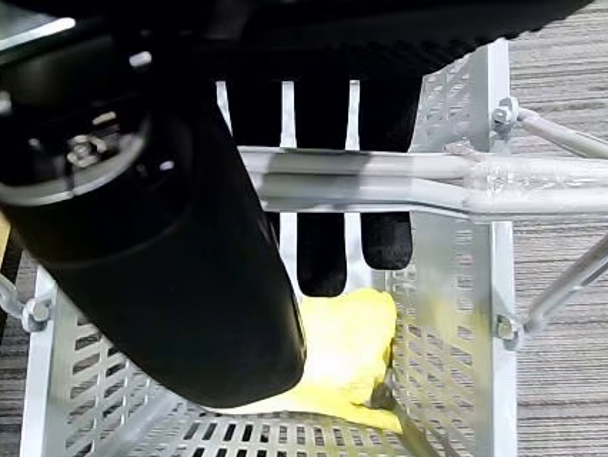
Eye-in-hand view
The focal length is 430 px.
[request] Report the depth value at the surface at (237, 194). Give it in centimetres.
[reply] 6.9 cm
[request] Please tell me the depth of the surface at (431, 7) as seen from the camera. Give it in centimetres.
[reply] 4.9 cm
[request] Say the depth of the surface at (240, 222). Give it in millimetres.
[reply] 71 mm
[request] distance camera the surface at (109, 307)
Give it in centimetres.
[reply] 6.8 cm
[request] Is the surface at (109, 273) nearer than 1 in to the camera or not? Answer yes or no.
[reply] no
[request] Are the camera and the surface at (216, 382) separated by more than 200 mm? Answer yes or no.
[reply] no
